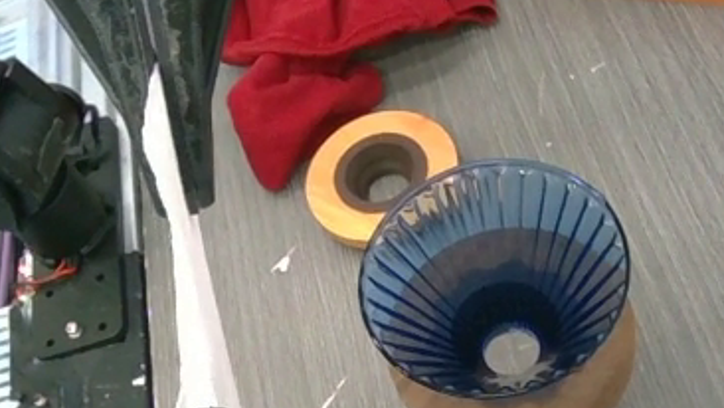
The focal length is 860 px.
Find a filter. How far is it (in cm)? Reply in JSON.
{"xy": [497, 250], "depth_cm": 34.4}
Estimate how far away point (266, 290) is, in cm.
56.7
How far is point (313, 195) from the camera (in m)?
0.558
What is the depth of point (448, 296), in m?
0.350
